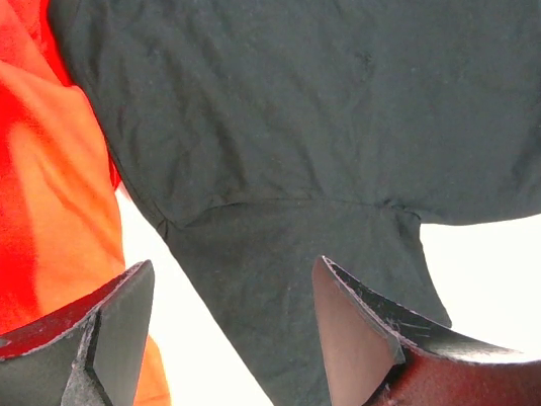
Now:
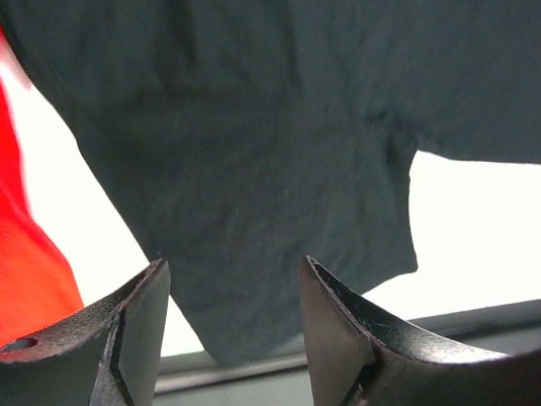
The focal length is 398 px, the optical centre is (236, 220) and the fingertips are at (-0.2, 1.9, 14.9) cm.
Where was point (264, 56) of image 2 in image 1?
[291, 173]
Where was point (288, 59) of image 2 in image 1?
[308, 173]
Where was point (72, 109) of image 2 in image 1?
[165, 225]
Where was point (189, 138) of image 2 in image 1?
[246, 236]
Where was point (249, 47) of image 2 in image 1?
[279, 168]
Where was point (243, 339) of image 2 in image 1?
[311, 403]
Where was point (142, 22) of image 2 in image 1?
[207, 164]
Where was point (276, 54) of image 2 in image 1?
[299, 170]
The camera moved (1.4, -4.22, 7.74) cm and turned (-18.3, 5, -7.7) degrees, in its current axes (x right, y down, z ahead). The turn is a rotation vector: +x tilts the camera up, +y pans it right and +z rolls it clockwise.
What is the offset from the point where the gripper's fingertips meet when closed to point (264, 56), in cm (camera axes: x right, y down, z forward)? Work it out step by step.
Same point in image 1: (291, 173)
Lens distortion: small, but the parallax is too slight for a reliable depth
Depth by eye ~ 23.7 cm
Right of the camera = (x - centre x) * depth / focal length = (264 - 236) * 23.7 / 398 = 1.7 cm
Down from the camera = (y - centre y) * depth / focal length = (56 - 220) * 23.7 / 398 = -9.8 cm
Offset = (right, down, depth) - fingertips = (1.7, -9.8, 23.7) - (-0.2, 1.9, 14.9) = (1.9, -11.7, 8.8) cm
Between the fingers? no
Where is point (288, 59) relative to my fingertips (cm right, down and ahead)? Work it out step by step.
Same point in image 1: (308, 173)
Lens distortion: small, but the parallax is too slight for a reliable depth
Depth by eye ~ 24.2 cm
Right of the camera = (x - centre x) * depth / focal length = (288 - 236) * 24.2 / 398 = 3.2 cm
Down from the camera = (y - centre y) * depth / focal length = (59 - 220) * 24.2 / 398 = -9.8 cm
Offset = (right, down, depth) - fingertips = (3.2, -9.8, 24.2) - (-0.2, 1.9, 14.9) = (3.4, -11.7, 9.3) cm
Between the fingers? no
